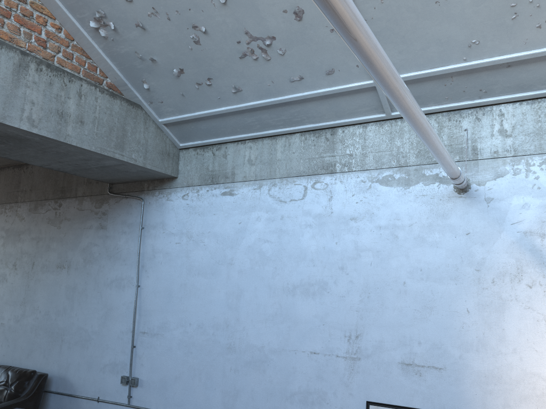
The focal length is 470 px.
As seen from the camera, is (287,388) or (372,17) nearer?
(372,17)

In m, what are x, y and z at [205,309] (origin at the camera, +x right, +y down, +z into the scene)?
(-0.73, 1.14, 5.14)

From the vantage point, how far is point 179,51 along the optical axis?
439 centimetres

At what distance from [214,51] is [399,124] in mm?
1837

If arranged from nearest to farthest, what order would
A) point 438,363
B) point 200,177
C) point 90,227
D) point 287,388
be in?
point 438,363
point 287,388
point 200,177
point 90,227

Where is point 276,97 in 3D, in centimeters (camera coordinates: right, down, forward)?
(3, -104, 459)

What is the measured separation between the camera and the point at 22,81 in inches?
155

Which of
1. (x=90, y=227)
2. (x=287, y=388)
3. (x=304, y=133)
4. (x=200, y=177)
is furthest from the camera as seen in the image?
(x=90, y=227)

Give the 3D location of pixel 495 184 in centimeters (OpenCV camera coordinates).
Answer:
(185, -17, 394)

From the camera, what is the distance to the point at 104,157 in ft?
15.7

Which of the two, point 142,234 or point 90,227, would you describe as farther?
point 90,227

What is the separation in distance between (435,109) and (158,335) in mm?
3804

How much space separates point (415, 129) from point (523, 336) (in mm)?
2177

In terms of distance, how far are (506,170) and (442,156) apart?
1.18 m

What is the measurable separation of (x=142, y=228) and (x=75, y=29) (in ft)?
7.76

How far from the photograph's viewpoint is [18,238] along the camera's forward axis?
6.91m

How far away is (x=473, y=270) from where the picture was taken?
392 centimetres

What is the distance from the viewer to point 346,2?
146 cm

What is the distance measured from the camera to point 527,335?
3.66m

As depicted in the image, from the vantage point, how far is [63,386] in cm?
600

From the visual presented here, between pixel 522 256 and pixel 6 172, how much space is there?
23.4 ft

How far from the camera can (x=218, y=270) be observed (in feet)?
16.9

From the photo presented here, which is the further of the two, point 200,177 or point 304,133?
point 200,177
